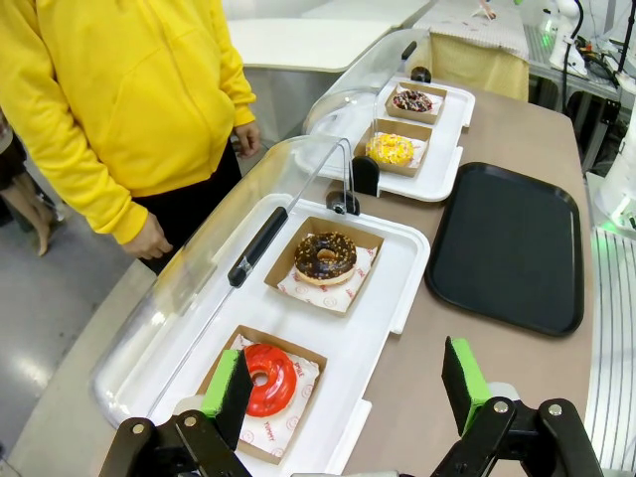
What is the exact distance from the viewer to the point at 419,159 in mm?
669

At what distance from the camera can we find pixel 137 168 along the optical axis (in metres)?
0.538

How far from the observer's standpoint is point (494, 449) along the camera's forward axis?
0.238 feet

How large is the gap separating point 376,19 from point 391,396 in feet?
4.625

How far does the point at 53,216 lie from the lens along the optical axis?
1.829m

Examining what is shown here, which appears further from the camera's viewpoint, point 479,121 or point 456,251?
point 479,121

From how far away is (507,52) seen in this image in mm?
1014

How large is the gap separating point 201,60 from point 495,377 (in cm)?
65.0

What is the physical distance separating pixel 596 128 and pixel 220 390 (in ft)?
6.146

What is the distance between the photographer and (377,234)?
0.566m

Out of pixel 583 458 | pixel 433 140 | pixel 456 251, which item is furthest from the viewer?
pixel 433 140

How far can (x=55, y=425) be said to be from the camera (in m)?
1.115

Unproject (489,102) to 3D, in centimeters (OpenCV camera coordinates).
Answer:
(44.4, -41.7, 84.1)

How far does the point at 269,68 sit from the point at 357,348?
846 mm

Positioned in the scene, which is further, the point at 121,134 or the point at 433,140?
the point at 433,140

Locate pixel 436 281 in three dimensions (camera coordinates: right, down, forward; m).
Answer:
(0.166, 0.037, 0.515)

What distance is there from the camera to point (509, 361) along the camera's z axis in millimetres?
430

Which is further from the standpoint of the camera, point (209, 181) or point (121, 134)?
point (209, 181)

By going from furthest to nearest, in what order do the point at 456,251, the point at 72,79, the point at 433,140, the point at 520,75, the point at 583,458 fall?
the point at 520,75 → the point at 433,140 → the point at 456,251 → the point at 72,79 → the point at 583,458

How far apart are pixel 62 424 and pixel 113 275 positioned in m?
0.825

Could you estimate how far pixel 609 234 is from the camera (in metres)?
0.711

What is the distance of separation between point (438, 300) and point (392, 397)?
0.525 ft

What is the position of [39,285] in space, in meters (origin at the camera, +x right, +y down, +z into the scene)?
(-1.710, 0.171, 1.665)
